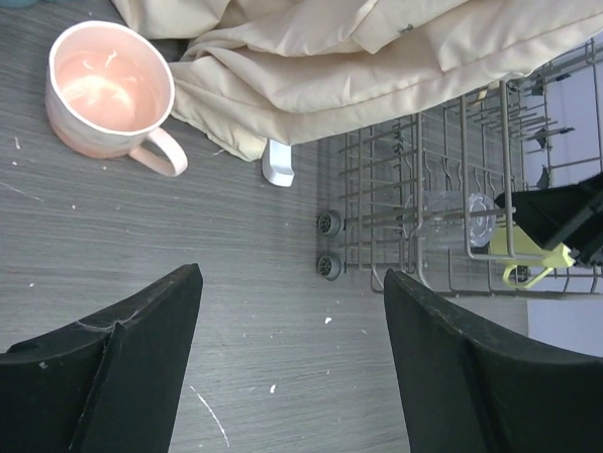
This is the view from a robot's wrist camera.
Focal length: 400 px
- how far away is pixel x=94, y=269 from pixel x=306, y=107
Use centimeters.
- around 23.2 cm
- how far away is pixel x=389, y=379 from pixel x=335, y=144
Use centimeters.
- around 32.9 cm
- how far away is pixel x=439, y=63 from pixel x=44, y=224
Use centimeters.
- around 32.7 cm
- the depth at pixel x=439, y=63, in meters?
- around 0.230 m
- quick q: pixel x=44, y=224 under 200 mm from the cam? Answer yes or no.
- no
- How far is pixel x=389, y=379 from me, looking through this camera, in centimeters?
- around 54.0 cm
